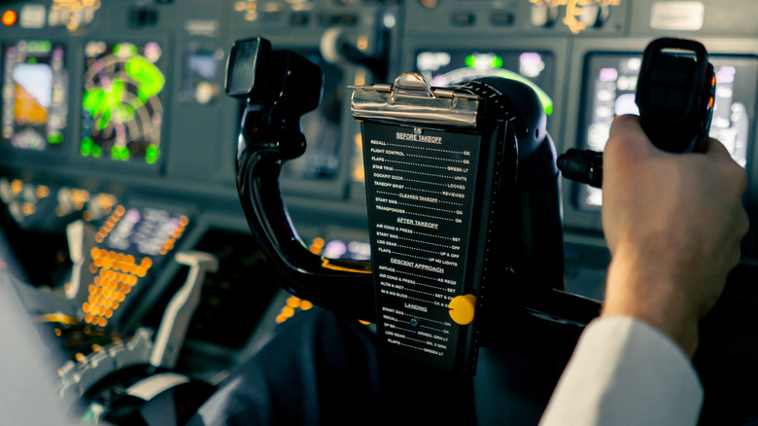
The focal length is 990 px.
How much larger is the depth of the cockpit display screen near 620,100 than that of the surface at 370,124 (mm)?

645 mm

Report the depth value at the surface at 513,261. Use mm.

640 mm

Work out how far the surface at 408,91 is from the camera's viewpoint. Use mm.

583 mm

What's the depth of the surface at 390,48 in this frame (mm)?

1439 mm

What distance is there between the cockpit display screen near 620,100 and the surface at 408,91 (mm)?

732 mm

